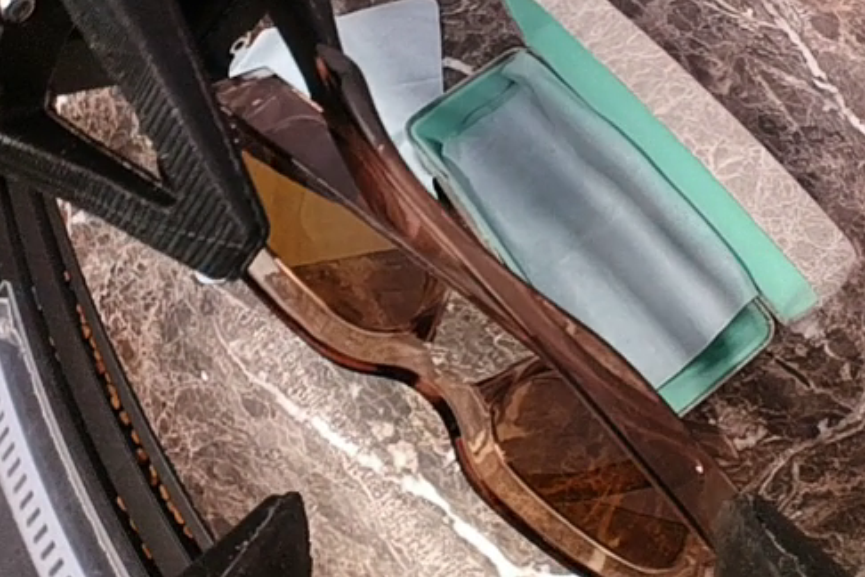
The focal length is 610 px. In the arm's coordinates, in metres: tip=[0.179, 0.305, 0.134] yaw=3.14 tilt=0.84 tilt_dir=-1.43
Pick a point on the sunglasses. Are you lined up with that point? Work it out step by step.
Sunglasses: pixel (543, 455)
Going straight down, the gripper lands at: (526, 522)
Offset right in the image ≈ 0.004 m
Offset up in the image ≈ 0.013 m
Image right, in the arm's axes = (cos(yaw), sin(yaw)) = (cos(3.14), sin(3.14)) = (-1.000, 0.002)
Image up, in the arm's axes = (-sin(yaw), cos(yaw)) = (-0.002, -1.000)
Move = offset right × image right + offset up × image up = 0.004 × (-1.000, 0.002) + 0.013 × (-0.002, -1.000) = (-0.004, -0.013) m
Goal = tip + move = (0.179, 0.305) + (-0.004, -0.013) = (0.175, 0.292) m
Distance to move = √((-0.004)² + (-0.013)²) = 0.014 m
Lined up (within 0.02 m)? 0.014 < 0.02, so yes
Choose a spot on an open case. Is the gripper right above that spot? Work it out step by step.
Open case: pixel (703, 132)
Going straight down, the gripper lands at: (526, 522)
Offset right in the image ≈ 0.046 m
Offset up in the image ≈ 0.094 m
Image right, in the arm's axes = (cos(yaw), sin(yaw)) = (cos(3.14), sin(3.14)) = (-1.000, 0.002)
Image up, in the arm's axes = (-sin(yaw), cos(yaw)) = (-0.002, -1.000)
Move = offset right × image right + offset up × image up = 0.046 × (-1.000, 0.002) + 0.094 × (-0.002, -1.000) = (-0.046, -0.094) m
Goal = tip + move = (0.179, 0.305) + (-0.046, -0.094) = (0.133, 0.211) m
Distance to move = √((-0.046)² + (-0.094)²) = 0.105 m
Lined up (within 0.02 m)? 0.105 ≥ 0.02, so no
